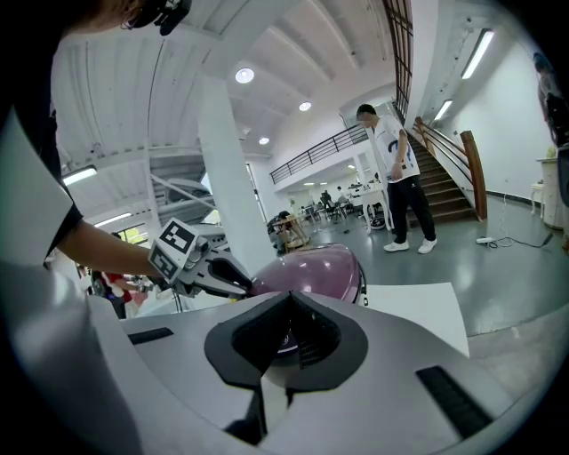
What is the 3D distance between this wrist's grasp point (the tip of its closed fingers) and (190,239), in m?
0.20

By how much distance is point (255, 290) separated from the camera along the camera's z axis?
249mm

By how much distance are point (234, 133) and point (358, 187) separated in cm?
512.6

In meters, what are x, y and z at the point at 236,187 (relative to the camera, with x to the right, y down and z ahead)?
(-0.398, -0.281, 0.911)

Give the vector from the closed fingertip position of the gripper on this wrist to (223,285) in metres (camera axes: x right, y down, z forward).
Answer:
(-0.115, 0.054, 0.106)

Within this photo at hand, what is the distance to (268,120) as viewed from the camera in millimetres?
5624

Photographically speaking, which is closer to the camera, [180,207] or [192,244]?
[192,244]

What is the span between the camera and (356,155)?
502.2 centimetres

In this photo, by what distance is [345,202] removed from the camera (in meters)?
5.15

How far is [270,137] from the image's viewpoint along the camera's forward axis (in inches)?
261.78

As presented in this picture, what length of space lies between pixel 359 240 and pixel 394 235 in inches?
23.40

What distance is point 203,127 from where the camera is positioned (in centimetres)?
83.0

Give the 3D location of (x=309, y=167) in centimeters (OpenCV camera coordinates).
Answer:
(90.8, -296.4, 646.6)

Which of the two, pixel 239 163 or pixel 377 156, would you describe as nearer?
pixel 239 163

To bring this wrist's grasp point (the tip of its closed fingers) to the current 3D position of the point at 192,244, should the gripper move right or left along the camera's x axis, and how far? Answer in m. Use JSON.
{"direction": "left", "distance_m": 0.169}

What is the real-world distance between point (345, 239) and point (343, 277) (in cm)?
248.9

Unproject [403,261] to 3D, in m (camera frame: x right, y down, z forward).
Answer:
(1.231, 0.399, 1.210)

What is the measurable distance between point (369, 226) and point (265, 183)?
647.4 cm

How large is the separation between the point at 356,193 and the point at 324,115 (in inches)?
163.78

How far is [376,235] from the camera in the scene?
2.13 m

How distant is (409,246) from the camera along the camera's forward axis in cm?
139.5

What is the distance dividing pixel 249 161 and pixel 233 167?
7066 millimetres

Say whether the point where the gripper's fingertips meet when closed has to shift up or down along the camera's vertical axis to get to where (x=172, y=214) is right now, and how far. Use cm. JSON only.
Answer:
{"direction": "up", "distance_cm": 14.9}

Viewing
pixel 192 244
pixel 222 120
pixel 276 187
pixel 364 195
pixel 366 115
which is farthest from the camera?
pixel 276 187

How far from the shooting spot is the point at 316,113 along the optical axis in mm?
5427

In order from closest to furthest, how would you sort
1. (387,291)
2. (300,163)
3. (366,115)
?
(387,291)
(366,115)
(300,163)
